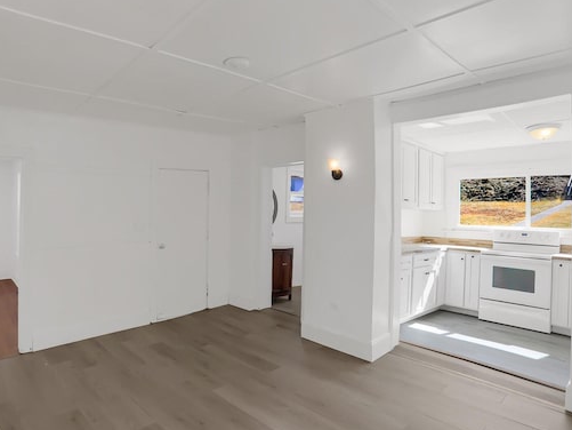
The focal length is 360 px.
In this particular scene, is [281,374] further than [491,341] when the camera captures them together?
No

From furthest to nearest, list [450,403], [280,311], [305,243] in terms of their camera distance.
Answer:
1. [280,311]
2. [305,243]
3. [450,403]

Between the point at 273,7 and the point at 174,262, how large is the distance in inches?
150

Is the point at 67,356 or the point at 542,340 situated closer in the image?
the point at 67,356

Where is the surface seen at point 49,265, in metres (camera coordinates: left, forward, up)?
(2.58, 3.81, -0.55)

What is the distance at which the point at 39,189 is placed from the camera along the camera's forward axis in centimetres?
372

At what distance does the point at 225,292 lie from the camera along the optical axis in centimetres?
554

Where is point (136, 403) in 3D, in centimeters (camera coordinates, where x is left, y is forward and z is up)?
(116, 276, -145)

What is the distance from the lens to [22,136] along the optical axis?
3603 millimetres

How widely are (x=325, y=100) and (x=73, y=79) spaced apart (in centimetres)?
222

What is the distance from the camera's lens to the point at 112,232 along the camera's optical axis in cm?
429

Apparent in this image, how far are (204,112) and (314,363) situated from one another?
2.85 meters

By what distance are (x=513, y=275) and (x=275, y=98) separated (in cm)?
388

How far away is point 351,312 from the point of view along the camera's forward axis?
376cm

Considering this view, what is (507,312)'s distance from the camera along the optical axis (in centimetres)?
489

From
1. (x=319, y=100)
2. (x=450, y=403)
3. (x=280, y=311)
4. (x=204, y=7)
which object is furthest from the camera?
(x=280, y=311)

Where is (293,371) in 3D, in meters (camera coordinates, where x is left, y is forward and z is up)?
(-0.07, 3.38, -1.45)

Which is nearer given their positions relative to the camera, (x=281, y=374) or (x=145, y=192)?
(x=281, y=374)

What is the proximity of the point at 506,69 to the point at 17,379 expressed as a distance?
15.6 ft

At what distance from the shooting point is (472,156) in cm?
599

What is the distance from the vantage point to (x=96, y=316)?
13.6 feet

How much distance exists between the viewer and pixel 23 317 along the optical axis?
3.62 m

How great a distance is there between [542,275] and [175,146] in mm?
4993
